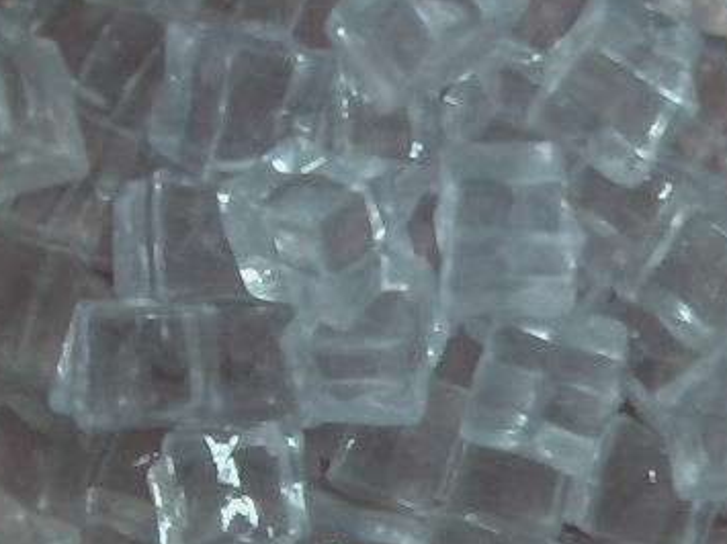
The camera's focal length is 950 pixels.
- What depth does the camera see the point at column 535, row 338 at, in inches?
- 6.3 inches
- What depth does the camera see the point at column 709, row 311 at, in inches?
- 6.2 inches
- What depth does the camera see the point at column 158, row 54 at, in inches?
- 6.1 inches
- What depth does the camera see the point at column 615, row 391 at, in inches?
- 6.2 inches
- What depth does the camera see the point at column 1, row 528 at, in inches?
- 6.2 inches
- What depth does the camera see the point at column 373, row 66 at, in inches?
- 6.2 inches
